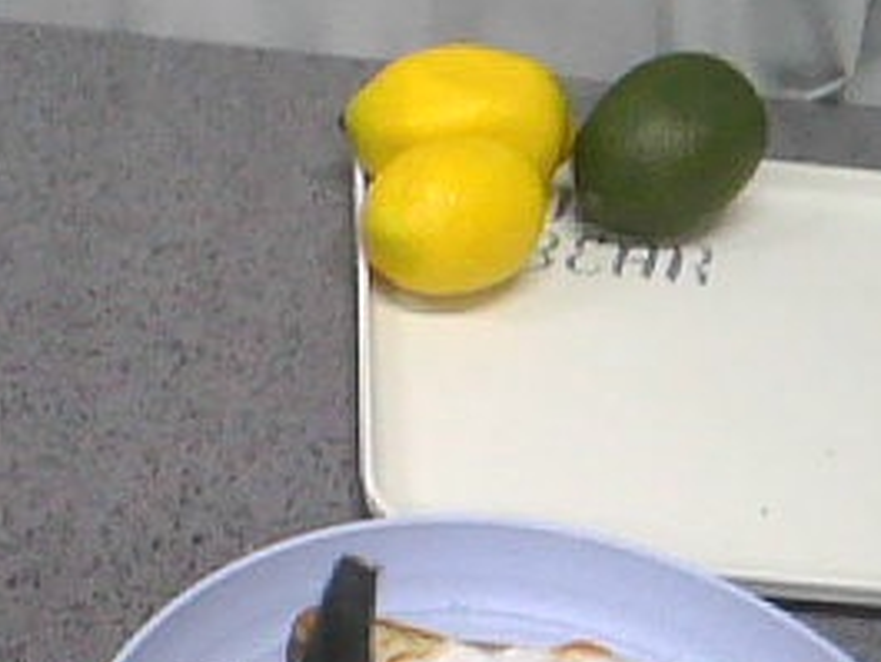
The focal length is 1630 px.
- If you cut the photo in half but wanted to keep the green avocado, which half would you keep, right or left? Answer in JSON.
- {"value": "right"}
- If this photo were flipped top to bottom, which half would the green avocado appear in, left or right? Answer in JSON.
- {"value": "right"}
